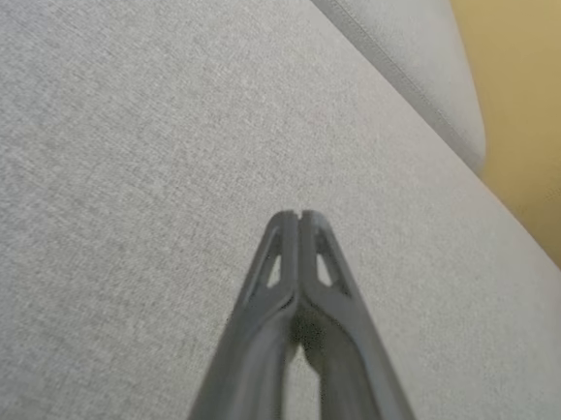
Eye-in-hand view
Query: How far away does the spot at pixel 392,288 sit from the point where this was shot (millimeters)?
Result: 276 millimeters.
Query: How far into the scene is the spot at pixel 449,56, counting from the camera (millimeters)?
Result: 778 millimeters.
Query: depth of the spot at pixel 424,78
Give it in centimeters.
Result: 68.6 centimeters.
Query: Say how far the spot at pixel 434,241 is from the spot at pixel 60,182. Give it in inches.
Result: 10.1 inches.
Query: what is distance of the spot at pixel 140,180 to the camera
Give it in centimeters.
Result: 18.8 centimeters.
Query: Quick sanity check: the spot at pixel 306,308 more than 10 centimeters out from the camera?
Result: Nope.
